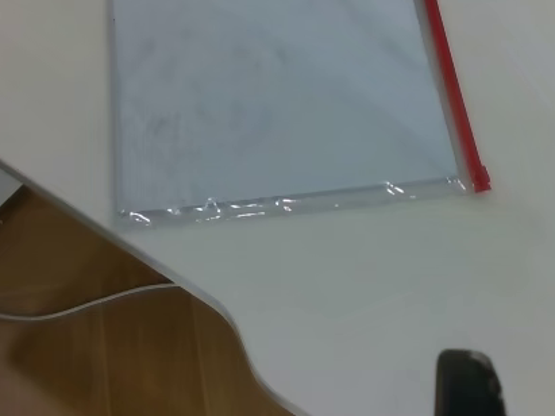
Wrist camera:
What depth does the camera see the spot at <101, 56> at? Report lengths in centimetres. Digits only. 57.1
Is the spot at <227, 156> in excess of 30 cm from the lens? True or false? True
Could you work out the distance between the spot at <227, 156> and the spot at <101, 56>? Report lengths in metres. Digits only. 0.119
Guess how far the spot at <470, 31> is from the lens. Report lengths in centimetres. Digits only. 58.1
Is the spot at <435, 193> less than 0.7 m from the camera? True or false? True
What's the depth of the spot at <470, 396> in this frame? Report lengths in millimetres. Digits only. 107
